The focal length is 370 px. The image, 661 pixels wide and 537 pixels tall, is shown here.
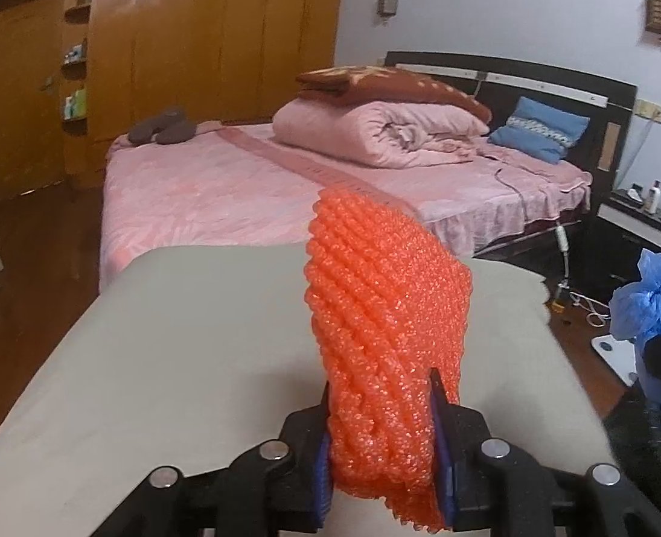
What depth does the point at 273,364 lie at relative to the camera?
32.7 cm

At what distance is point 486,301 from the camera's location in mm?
432

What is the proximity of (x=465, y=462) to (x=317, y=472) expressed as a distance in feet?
0.108

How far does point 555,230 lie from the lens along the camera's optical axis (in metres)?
1.294

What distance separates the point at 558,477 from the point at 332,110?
1287 mm

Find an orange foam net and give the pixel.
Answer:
(383, 331)

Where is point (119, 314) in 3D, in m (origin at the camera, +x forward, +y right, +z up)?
(0.376, -0.246, -0.049)

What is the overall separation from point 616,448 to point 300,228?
666mm

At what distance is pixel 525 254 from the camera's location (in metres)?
1.260

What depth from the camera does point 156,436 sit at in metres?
0.246

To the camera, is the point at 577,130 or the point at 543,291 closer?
the point at 543,291

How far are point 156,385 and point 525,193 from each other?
129.4cm

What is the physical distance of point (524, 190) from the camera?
3.893 feet

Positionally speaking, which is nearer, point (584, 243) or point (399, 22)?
point (584, 243)

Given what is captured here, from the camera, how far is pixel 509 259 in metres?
1.202

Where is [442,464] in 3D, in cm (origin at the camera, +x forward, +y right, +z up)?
(7.3, 2.4, -4.4)

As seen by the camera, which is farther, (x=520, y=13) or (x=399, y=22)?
(x=399, y=22)

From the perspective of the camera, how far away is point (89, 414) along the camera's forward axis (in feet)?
0.826
